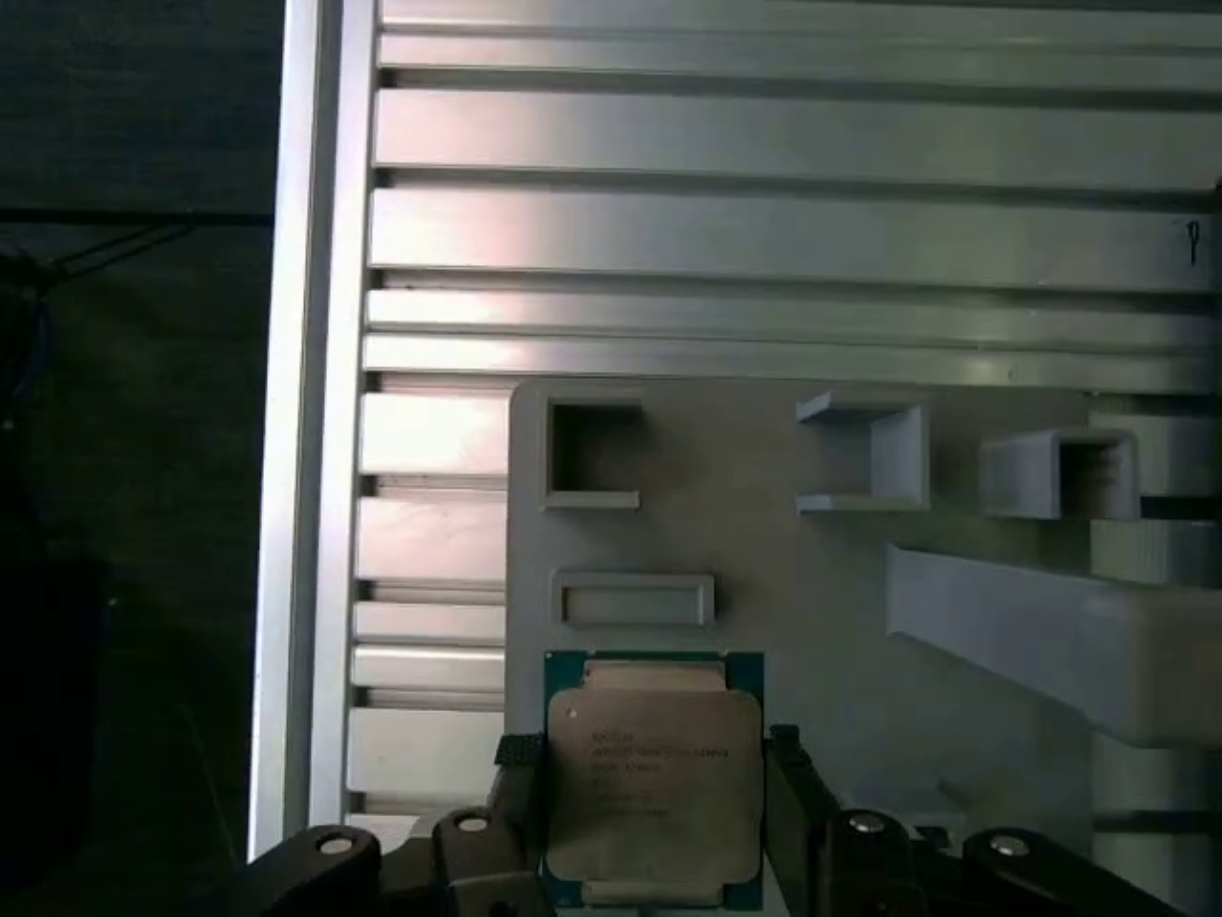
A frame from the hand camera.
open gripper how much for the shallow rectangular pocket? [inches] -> 0.7 inches.
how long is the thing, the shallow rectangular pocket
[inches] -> 2.3 inches.
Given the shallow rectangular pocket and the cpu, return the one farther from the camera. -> The shallow rectangular pocket.
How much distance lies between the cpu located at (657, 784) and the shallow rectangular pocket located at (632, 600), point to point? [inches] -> 4.8 inches.
